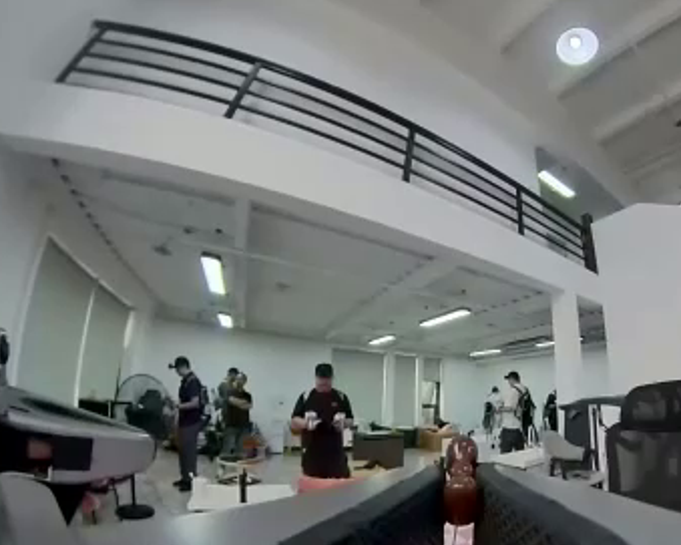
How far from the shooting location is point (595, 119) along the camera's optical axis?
14.352ft

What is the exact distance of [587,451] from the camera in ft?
5.74

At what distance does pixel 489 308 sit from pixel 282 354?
194.13 inches

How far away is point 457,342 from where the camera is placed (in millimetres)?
6989

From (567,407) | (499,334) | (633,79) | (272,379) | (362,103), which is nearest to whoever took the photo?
(567,407)

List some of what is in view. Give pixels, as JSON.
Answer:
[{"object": "thin spoon", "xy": [459, 473]}]

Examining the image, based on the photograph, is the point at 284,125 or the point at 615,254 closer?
the point at 284,125

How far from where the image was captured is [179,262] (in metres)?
4.36

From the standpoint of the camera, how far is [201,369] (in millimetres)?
7008

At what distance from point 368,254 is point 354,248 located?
201 mm

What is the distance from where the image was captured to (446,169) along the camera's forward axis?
3.24 m

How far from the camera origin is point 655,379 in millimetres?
2073

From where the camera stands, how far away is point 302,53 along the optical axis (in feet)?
10.14

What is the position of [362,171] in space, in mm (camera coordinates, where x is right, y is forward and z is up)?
(148, 2470, 802)

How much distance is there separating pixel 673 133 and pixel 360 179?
683.0cm

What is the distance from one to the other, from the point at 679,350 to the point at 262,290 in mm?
5823

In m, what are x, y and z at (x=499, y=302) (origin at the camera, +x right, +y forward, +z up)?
(2.499, 4.398, -0.452)

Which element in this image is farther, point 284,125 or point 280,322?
point 280,322
